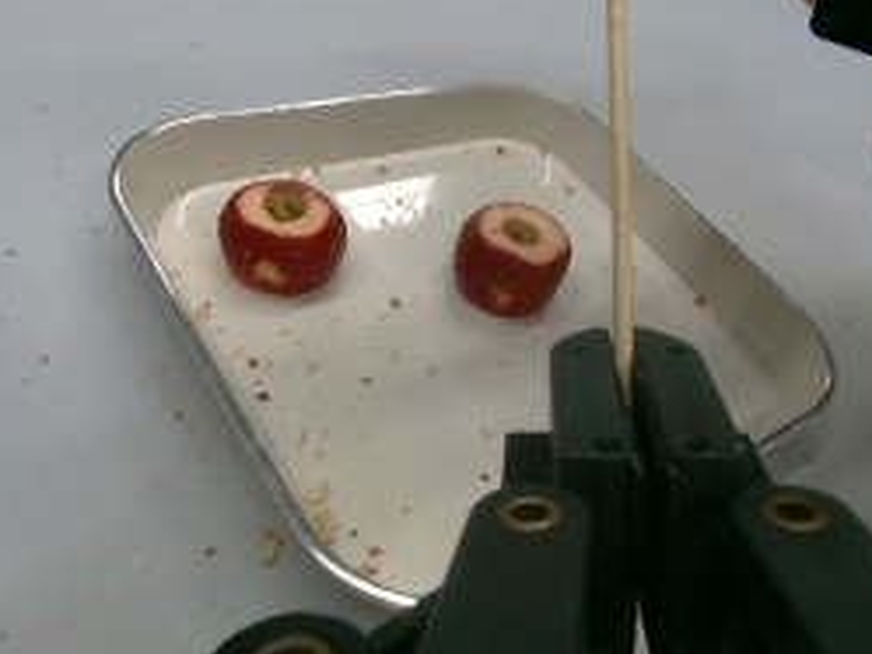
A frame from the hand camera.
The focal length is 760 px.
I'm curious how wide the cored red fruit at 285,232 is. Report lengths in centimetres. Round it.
3
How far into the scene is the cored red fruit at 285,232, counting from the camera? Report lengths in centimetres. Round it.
17
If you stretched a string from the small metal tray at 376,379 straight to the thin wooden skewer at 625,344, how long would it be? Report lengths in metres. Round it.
0.10
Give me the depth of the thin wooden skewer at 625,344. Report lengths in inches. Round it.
4
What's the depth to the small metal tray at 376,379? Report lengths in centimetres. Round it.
18
